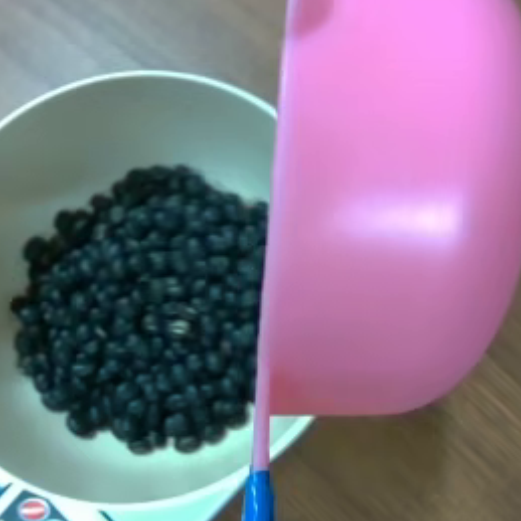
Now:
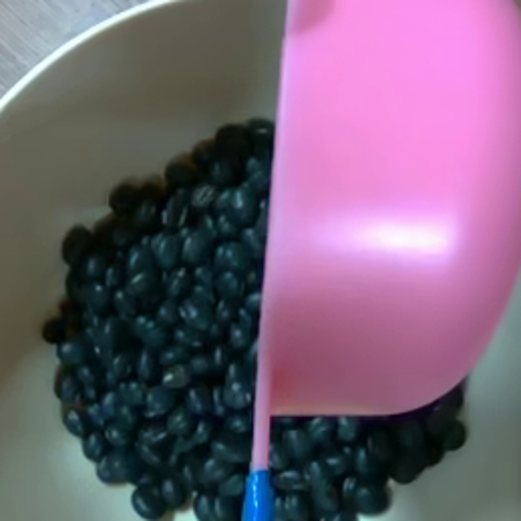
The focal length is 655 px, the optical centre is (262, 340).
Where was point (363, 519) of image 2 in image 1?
[229, 430]
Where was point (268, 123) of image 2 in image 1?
[161, 166]
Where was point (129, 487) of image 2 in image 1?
[65, 412]
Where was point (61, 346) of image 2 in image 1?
[18, 318]
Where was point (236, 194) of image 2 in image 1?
[138, 211]
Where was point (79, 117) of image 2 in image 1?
[30, 160]
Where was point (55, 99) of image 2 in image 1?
[14, 147]
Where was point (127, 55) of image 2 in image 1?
[60, 120]
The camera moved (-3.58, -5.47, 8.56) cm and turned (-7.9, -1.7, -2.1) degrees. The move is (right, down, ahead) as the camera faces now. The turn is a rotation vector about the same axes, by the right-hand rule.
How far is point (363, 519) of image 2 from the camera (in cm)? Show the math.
In image 1: (229, 430)
Lens distortion: small
Corrected for the turn = (229, 430) rotated by (7.9, 1.7, 2.1) degrees = (247, 338)
Disparity in y = 338 − 519 = -181 px
Pixels from centre = 338 − 340 = -2 px
Depth = (focal length × move down − pixels from centre × move ahead) ÷ disparity = (655 × (-5.47) − (-2) × 8.56) ÷ (-181) = (-3582.85 − (-17.12)) ÷ (-181) = -3565.73 ÷ (-181) = 19.7 cm
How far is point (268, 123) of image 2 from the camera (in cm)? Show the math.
In image 1: (161, 166)
Lens distortion: small
Corrected for the turn = (161, 166) rotated by (7.9, 1.7, 2.1) degrees = (185, 62)
Disparity in x = 185 − 268 = -83 px
Pixels from centre = 185 − 262 = -77 px
Depth = (focal length × move right − pixels from centre × move ahead) ÷ disparity = (655 × (-3.58) − (-77) × 8.56) ÷ (-83) = (-2344.9 − (-659.12)) ÷ (-83) = -1685.78 ÷ (-83) = 20.3 cm
